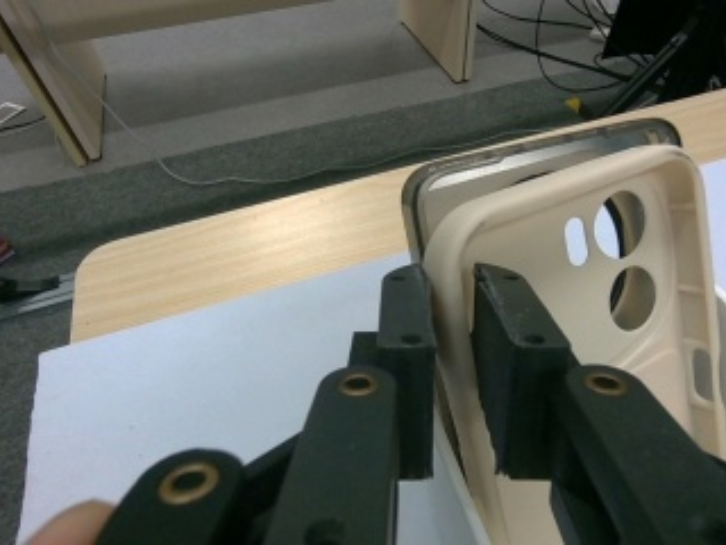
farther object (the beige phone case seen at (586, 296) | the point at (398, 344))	beige phone case seen at (586, 296)
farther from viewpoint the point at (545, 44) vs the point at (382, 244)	point at (545, 44)
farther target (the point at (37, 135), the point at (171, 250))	point at (37, 135)
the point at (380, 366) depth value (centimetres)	7.5
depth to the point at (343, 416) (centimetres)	6.3
